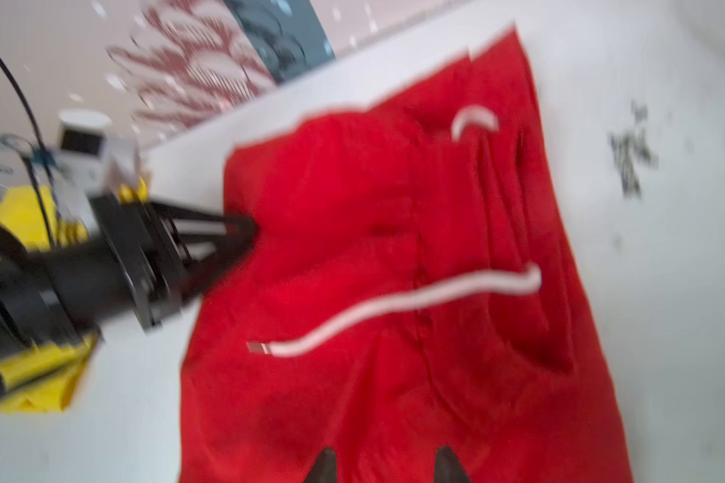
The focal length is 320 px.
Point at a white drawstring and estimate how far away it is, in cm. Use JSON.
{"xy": [485, 280], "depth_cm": 17.4}
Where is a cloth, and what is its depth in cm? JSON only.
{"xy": [385, 208], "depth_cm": 23.7}
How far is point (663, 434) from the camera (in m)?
0.16
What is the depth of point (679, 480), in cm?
15.2
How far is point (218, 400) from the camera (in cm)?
21.0
